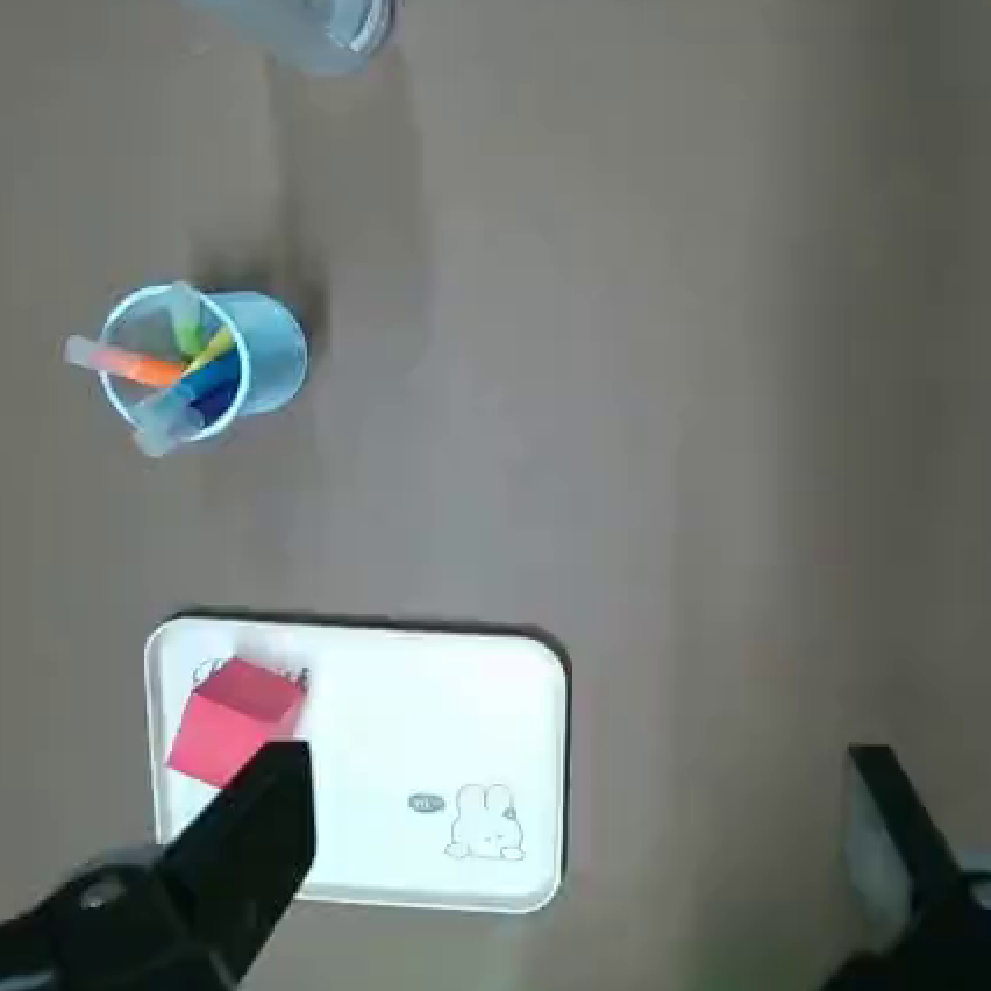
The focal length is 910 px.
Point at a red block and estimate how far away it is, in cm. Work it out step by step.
Position in the image: (236, 724)
Edges: (215, 788), (258, 663)
Apparent span = √((258 - 215)² + (788 - 663)²) = 132 px
True span ≈ 8.8 cm
Distance = focal length · true span / apparent span = 910 · 8.8 / 132 = 60.7 cm
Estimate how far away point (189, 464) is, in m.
0.631
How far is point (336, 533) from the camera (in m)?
0.636
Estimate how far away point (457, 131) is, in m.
0.580
